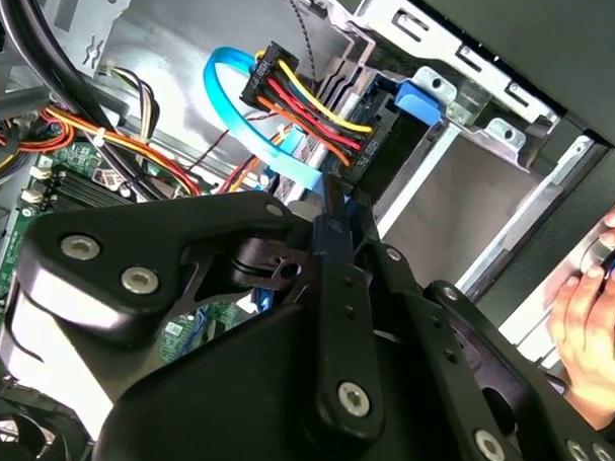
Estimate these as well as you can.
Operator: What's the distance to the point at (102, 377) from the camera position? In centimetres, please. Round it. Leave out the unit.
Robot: 6
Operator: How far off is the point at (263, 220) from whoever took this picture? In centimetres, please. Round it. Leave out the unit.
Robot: 10
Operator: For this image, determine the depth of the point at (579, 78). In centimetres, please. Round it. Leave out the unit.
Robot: 13
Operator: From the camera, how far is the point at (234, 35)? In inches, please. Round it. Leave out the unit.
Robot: 11
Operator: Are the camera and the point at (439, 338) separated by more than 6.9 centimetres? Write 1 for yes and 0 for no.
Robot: 1
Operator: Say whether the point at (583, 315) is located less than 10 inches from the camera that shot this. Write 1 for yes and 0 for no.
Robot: 0
